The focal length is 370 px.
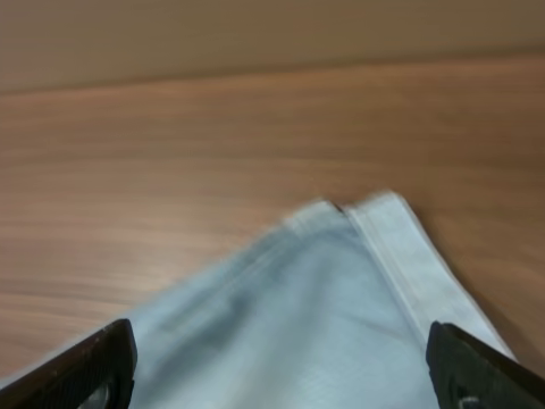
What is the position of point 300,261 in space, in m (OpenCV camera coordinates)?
(0.021, 0.042, 0.272)

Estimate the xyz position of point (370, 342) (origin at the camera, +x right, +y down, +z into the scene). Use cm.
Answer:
(6.3, 8.8, 23.3)

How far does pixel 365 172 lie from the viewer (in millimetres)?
285

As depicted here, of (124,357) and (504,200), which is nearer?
(124,357)

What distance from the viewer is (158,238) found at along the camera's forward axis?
324 mm

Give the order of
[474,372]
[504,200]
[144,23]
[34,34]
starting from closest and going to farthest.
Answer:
[474,372] → [504,200] → [144,23] → [34,34]

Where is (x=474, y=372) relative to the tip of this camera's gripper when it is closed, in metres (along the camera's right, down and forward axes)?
(0.036, -0.001, -0.023)

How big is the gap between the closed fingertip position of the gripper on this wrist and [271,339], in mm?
171

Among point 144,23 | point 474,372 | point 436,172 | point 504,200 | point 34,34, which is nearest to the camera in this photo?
point 474,372

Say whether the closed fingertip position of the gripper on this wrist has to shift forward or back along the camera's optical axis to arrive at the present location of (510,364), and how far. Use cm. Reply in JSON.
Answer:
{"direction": "back", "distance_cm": 2.8}

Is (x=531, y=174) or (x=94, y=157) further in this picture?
(x=94, y=157)

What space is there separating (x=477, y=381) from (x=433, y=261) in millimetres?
181

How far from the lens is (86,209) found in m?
0.368

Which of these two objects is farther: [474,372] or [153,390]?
[153,390]

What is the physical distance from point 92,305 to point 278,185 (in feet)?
0.614

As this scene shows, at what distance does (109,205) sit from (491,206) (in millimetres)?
327

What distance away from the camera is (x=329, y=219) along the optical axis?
27.8 centimetres

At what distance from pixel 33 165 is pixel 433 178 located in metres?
0.421

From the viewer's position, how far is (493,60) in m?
0.282

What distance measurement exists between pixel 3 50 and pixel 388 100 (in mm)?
410

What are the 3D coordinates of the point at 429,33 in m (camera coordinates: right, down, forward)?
(0.119, -0.129, 0.272)

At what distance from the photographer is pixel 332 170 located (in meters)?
0.295

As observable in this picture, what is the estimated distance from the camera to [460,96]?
28.4 cm

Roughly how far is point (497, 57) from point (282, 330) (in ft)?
0.872

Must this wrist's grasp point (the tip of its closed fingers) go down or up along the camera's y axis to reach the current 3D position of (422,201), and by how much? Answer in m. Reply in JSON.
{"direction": "up", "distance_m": 0.036}

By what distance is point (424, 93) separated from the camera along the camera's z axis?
296mm

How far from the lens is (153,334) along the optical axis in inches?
11.29
